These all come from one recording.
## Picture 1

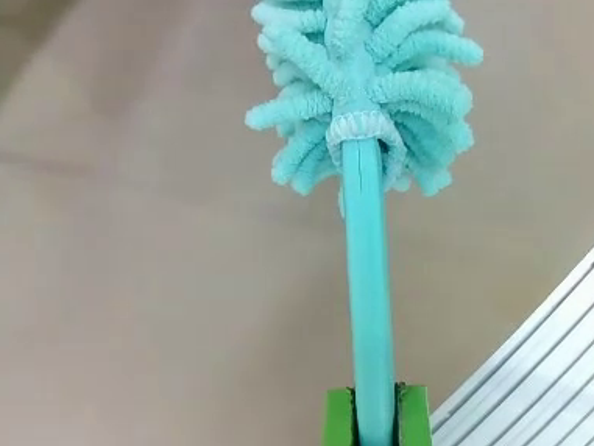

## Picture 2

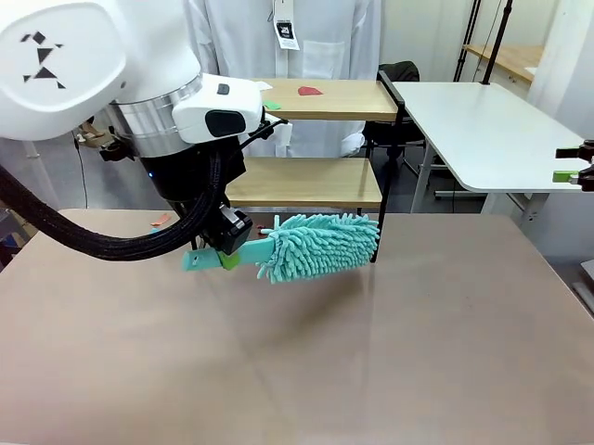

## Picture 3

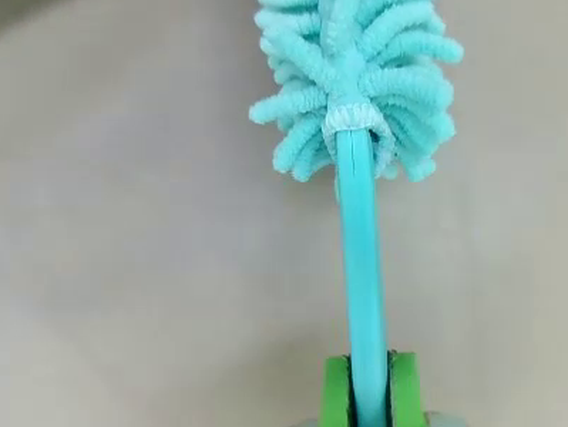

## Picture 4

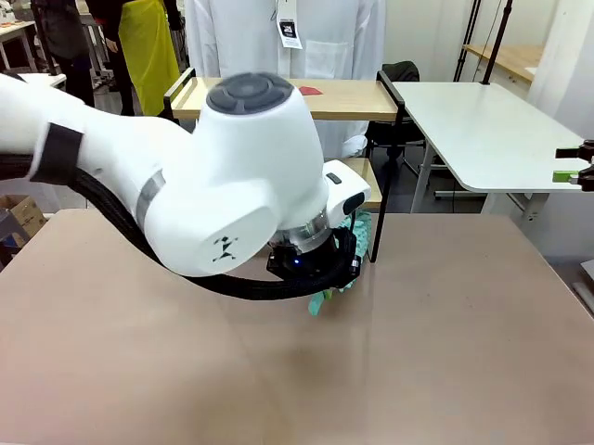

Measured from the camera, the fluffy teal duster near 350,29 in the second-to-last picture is 5.1 inches away.
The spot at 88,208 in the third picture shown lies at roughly 11.5 inches from the camera.
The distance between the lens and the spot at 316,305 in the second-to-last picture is 11.4 inches.
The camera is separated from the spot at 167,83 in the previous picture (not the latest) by 11.6 inches.
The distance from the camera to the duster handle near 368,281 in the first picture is 5.2 inches.
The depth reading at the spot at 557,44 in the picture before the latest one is 11.6 inches.
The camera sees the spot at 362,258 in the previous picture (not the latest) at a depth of 5.1 inches.
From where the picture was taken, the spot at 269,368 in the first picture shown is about 15.9 inches away.
